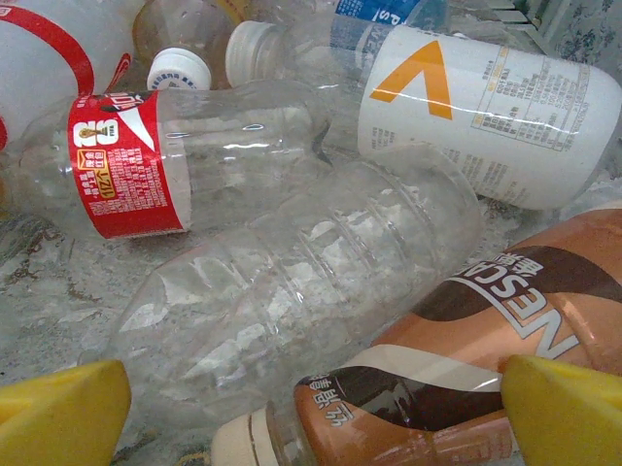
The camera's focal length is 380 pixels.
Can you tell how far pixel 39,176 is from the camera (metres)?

0.136

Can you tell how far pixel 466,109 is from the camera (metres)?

0.165

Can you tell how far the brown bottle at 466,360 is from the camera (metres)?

0.096

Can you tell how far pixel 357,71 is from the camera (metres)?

0.177

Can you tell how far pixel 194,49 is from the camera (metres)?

0.205

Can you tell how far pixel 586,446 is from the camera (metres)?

0.067

